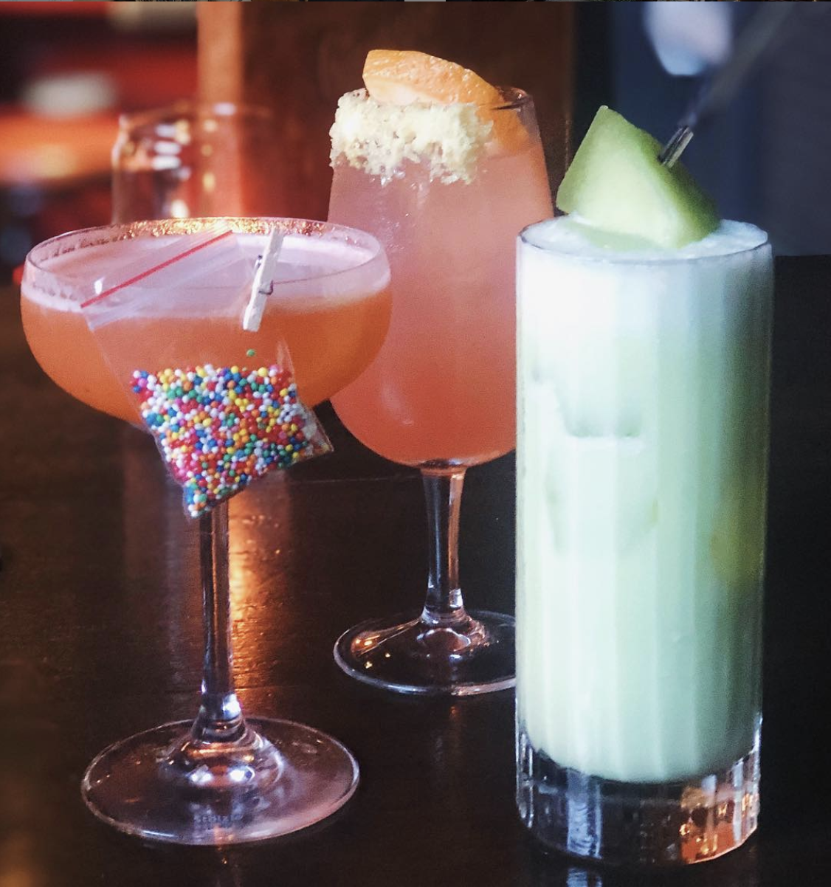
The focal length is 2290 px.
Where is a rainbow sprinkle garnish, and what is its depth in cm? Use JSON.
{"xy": [224, 426], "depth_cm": 57.7}
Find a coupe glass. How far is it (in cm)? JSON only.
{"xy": [221, 741], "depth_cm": 63.7}
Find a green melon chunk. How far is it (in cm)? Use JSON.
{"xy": [633, 187], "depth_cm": 55.3}
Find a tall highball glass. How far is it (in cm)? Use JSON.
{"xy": [641, 543], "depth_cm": 55.0}
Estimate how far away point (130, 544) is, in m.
0.79
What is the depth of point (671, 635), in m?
0.56
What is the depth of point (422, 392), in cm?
72.2
